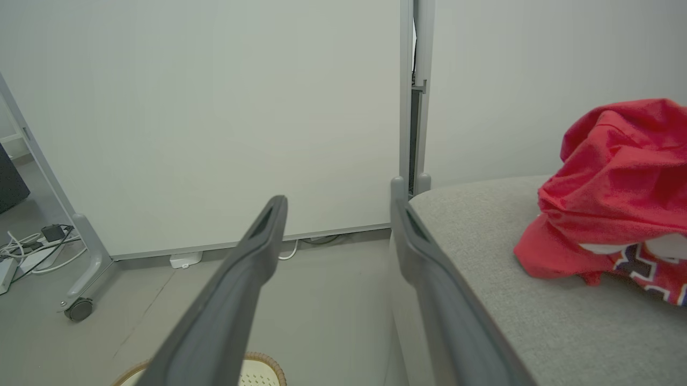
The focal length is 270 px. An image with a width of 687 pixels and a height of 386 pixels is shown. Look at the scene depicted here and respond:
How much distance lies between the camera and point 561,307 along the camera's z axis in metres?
0.230

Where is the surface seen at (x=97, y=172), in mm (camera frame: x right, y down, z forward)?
(-678, -50, 706)

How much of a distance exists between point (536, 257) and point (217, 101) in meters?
0.701

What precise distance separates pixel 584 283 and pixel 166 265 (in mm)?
1072

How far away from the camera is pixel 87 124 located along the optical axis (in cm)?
64.5

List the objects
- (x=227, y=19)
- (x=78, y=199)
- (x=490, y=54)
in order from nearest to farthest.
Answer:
(x=227, y=19) → (x=490, y=54) → (x=78, y=199)

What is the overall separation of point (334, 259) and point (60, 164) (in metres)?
0.820

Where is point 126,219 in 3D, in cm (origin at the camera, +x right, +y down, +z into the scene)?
(-65.1, 8.7, 77.9)

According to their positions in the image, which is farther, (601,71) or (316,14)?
(601,71)

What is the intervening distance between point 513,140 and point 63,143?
1239mm

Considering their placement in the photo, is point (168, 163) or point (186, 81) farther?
point (168, 163)

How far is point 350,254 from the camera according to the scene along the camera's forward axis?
86.1 centimetres

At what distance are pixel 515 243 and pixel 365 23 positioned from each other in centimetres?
55.3

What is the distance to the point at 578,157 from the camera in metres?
0.227

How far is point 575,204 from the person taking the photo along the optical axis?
216 mm

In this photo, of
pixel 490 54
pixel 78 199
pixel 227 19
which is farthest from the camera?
pixel 78 199

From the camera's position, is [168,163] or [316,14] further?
[168,163]

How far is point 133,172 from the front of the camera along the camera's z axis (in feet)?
2.341

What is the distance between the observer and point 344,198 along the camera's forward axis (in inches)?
31.57

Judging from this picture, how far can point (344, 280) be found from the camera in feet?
2.519

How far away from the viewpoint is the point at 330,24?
0.592 metres

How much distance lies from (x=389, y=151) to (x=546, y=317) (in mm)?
567

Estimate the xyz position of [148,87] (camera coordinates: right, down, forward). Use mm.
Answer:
(-466, -251, 620)
